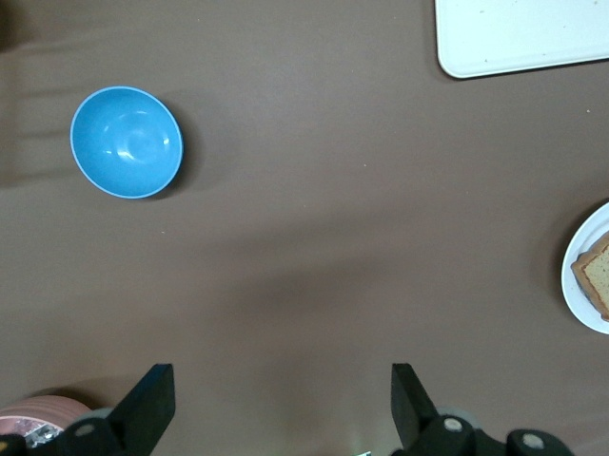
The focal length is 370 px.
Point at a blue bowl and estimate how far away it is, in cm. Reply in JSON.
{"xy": [126, 138], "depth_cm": 49.1}
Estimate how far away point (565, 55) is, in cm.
49.5
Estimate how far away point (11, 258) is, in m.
0.537
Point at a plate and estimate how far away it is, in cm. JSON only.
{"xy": [595, 227], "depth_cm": 53.5}
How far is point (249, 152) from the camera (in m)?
0.513
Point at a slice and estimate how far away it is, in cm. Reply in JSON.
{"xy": [591, 268], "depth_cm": 53.2}
